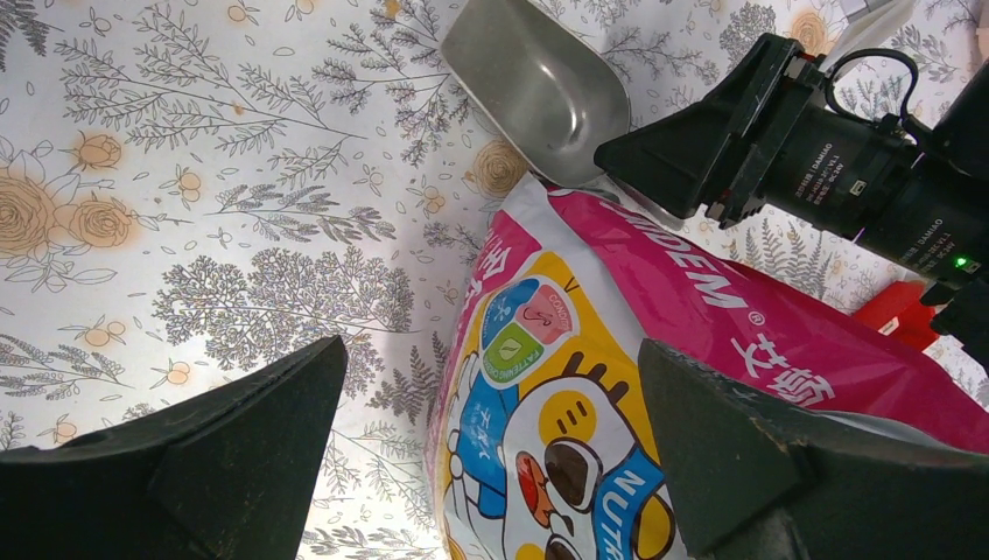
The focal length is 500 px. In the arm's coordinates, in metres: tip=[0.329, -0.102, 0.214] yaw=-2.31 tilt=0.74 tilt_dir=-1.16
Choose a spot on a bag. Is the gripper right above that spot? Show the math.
Bag: pixel (588, 282)
Going straight down, the gripper lands at: (388, 252)
Offset right in the image: about 0.074 m
Offset up in the image: about 0.001 m
Image right, in the arm's axes = (cos(yaw), sin(yaw)) = (cos(-2.31), sin(-2.31)) = (-0.674, -0.739)
Image up, in the arm's axes = (-sin(yaw), cos(yaw)) = (0.739, -0.674)
Move = offset right * image right + offset up * image up = 0.074 * (-0.674, -0.739) + 0.001 * (0.739, -0.674) = (-0.049, -0.055) m
Goal = tip + move = (0.329, -0.102) + (-0.049, -0.055) = (0.280, -0.157) m
Length of the move = sqrt((-0.049)^2 + (-0.055)^2) = 0.074 m
Lined up (within 0.02 m)? 0.074 >= 0.02, so no
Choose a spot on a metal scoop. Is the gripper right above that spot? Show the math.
Metal scoop: pixel (537, 81)
Going straight down, the gripper lands at: (388, 252)
Offset right in the image: about 0.101 m
Offset up in the image: about 0.113 m
Image right, in the arm's axes = (cos(yaw), sin(yaw)) = (cos(-2.31), sin(-2.31)) = (-0.674, -0.739)
Image up, in the arm's axes = (-sin(yaw), cos(yaw)) = (0.739, -0.674)
Move = offset right * image right + offset up * image up = 0.101 * (-0.674, -0.739) + 0.113 * (0.739, -0.674) = (0.015, -0.151) m
Goal = tip + move = (0.329, -0.102) + (0.015, -0.151) = (0.344, -0.253) m
Length of the move = sqrt(0.015^2 + (-0.151)^2) = 0.152 m
Lined up (within 0.02 m)? 0.152 >= 0.02, so no
